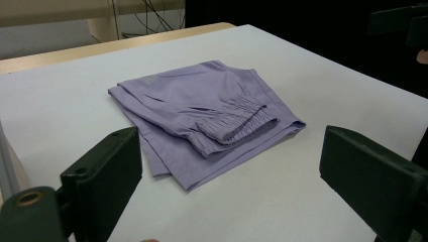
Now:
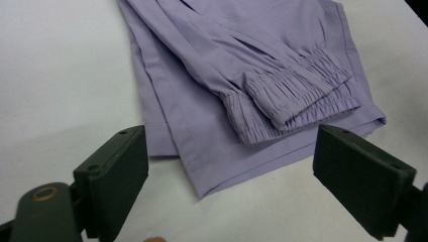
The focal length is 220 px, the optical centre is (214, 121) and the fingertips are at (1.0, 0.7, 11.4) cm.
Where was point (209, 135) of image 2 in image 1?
[185, 158]
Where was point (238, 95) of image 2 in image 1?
[195, 133]
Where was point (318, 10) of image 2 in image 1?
[235, 77]
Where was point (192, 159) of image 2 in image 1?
[177, 172]
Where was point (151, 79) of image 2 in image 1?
[147, 140]
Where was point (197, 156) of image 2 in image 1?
[180, 170]
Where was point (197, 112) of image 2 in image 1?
[176, 149]
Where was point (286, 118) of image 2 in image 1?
[222, 135]
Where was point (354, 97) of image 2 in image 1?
[270, 114]
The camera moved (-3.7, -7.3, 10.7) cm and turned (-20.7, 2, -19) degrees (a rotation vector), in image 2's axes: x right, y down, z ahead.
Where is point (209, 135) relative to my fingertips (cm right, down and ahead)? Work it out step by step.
Match in image 1: (185, 158)
Lens distortion: small
Corrected for the turn = (185, 158) rotated by (20.7, -2, 19) degrees = (179, 66)
Disparity in y = 66 - 135 = -69 px
Pixels from centre = 66 - 121 = -55 px
Depth = (focal length * move down - pixels from centre * move ahead) / disparity = (220 * (-7.3) - (-55) * 10.7) / (-69) = (-1606 - (-588.5)) / (-69) = -1017.5 / (-69) = 14.7 cm
Right of the camera = (x - centre x) * depth / focal length = (209 - 214) * 14.7 / 220 = -0.3 cm
Down from the camera = (y - centre y) * depth / focal length = (135 - 121) * 14.7 / 220 = 0.9 cm
Offset = (right, down, depth) - fingertips = (-0.3, 0.9, 14.7) - (1.0, 0.7, 11.4) = (-1.3, 0.2, 3.3) cm
Would the fingertips close on that exact spot? no
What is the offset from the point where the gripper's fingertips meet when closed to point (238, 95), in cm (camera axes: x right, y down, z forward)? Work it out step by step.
Match in image 1: (195, 133)
Lens distortion: small
Corrected for the turn = (195, 133) rotated by (20.7, -2, 19) degrees = (197, 44)
Disparity in y = 44 - 95 = -51 px
Pixels from centre = 44 - 121 = -77 px
Depth = (focal length * move down - pixels from centre * move ahead) / disparity = (220 * (-7.3) - (-77) * 10.7) / (-51) = (-1606 - (-823.9)) / (-51) = -782.1 / (-51) = 15.3 cm
Right of the camera = (x - centre x) * depth / focal length = (238 - 214) * 15.3 / 220 = 1.7 cm
Down from the camera = (y - centre y) * depth / focal length = (95 - 121) * 15.3 / 220 = -1.8 cm
Offset = (right, down, depth) - fingertips = (1.7, -1.8, 15.3) - (1.0, 0.7, 11.4) = (0.7, -2.5, 3.9) cm
Would the fingertips close on that exact spot? no
